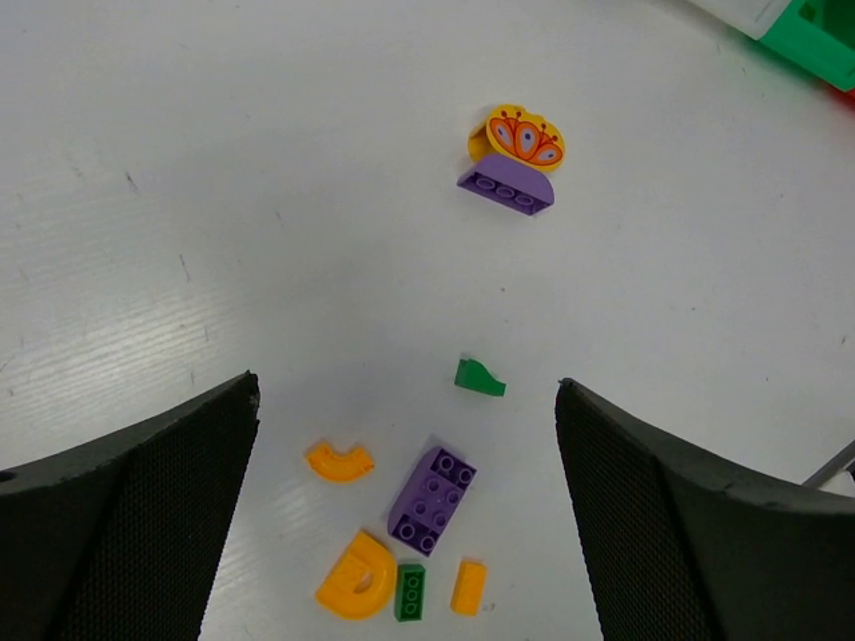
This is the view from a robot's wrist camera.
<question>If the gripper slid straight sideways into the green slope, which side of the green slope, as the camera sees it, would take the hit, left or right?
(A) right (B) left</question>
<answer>(B)</answer>
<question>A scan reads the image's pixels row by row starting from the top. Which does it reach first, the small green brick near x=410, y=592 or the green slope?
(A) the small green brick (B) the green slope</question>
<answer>(B)</answer>
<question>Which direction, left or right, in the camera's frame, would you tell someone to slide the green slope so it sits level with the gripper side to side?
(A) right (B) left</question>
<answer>(B)</answer>
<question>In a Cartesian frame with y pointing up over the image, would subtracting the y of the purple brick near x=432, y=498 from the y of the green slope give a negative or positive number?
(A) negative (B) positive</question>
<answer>(B)</answer>
